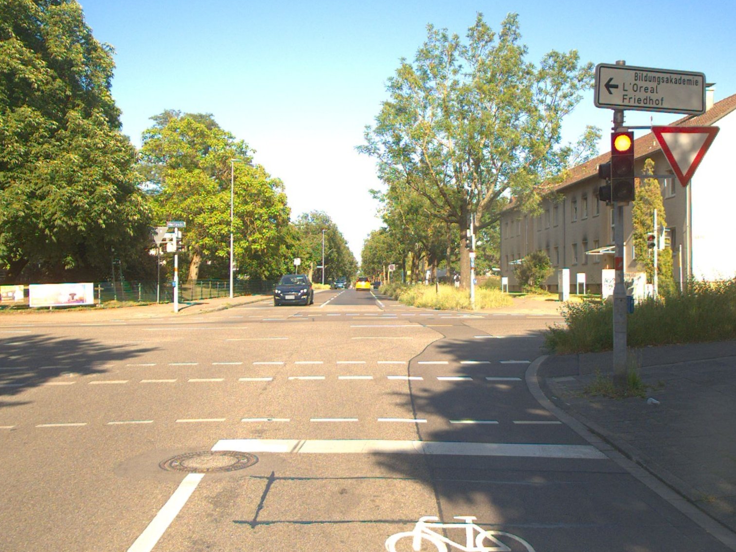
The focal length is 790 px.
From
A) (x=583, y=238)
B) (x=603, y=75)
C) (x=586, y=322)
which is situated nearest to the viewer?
(x=603, y=75)

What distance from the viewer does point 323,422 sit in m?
8.03

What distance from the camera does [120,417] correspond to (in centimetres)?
855

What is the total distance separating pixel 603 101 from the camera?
9.54 m

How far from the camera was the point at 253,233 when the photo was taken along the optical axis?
177 feet

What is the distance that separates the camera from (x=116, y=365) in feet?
43.3

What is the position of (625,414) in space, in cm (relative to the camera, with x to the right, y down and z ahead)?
(272, 140, 827)

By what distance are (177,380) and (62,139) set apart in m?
24.2

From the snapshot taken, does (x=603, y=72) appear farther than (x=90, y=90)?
No

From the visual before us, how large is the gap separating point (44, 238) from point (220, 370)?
2181cm

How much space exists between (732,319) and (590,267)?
36656 mm

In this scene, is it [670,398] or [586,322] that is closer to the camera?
[670,398]

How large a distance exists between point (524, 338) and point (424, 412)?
9.64 m

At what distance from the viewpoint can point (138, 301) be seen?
116 ft

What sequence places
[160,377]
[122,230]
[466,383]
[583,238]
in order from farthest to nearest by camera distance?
1. [583,238]
2. [122,230]
3. [160,377]
4. [466,383]

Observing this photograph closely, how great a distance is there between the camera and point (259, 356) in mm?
14389

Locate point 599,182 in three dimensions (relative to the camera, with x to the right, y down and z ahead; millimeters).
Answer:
(14254, -5483, 48237)

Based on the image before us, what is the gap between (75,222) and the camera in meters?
29.2

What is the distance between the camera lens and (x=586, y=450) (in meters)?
6.82

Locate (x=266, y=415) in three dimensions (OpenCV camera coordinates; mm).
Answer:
(-1070, 1406, 8371)

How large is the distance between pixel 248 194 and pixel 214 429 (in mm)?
47158

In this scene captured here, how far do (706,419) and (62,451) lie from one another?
6076 mm

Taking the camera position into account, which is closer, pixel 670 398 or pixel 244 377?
pixel 670 398
